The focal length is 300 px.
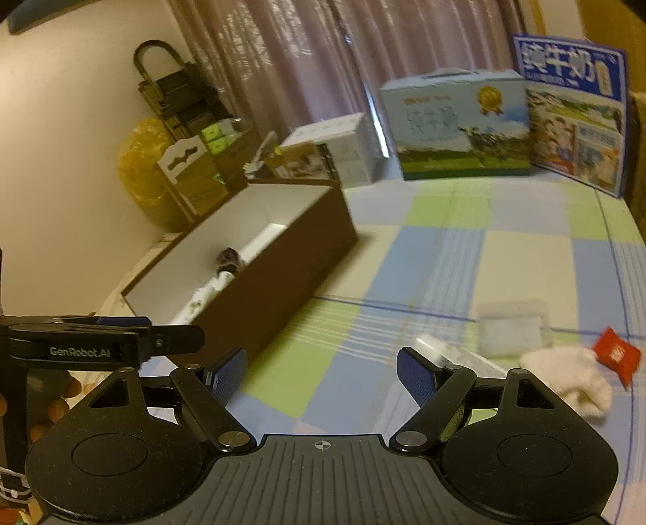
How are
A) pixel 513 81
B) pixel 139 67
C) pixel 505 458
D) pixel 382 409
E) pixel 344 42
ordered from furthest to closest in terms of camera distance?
pixel 139 67 → pixel 344 42 → pixel 513 81 → pixel 382 409 → pixel 505 458

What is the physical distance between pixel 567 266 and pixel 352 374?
1.068ft

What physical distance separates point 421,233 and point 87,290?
1.697m

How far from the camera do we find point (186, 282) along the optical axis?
53.8 centimetres

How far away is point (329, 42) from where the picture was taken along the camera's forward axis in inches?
46.21

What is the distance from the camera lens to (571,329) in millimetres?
257

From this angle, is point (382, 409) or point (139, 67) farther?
point (139, 67)

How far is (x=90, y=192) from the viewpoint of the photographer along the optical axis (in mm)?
1235

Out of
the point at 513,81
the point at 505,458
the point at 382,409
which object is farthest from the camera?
the point at 513,81

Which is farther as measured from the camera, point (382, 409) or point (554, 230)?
point (554, 230)

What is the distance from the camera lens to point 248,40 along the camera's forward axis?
130.0 cm

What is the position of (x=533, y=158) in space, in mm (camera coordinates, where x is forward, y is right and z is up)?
(476, 435, 249)

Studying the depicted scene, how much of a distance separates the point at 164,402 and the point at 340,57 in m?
1.603

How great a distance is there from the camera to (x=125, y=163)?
50.24 inches

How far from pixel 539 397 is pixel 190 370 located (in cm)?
10.9

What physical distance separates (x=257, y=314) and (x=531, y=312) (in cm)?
34.4

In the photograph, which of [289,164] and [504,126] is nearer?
[504,126]

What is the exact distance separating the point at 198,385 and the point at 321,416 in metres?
0.261

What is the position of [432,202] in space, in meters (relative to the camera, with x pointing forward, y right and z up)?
(0.514, 0.200, 0.139)

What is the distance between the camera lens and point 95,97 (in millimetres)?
1101

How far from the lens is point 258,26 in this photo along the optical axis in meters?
1.207

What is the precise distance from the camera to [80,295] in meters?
1.274

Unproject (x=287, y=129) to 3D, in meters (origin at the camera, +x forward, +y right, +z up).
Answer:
(1.692, -0.214, 0.921)
